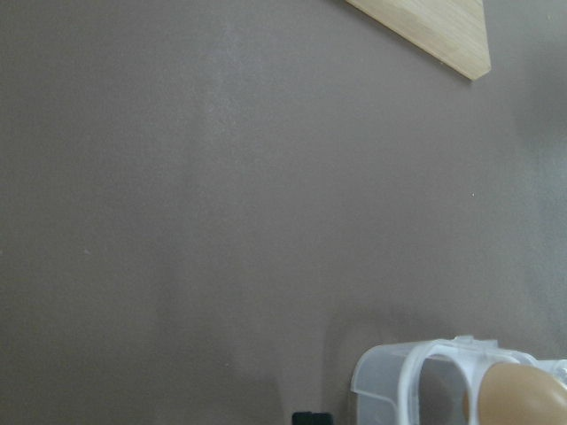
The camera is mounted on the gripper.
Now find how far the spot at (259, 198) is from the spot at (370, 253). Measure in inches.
3 in.
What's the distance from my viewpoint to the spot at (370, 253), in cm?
22 cm.
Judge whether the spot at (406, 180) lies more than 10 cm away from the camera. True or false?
True.
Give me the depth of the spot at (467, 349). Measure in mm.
190 mm.
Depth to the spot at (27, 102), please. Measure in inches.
6 in.
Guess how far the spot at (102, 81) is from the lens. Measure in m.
0.16 m.
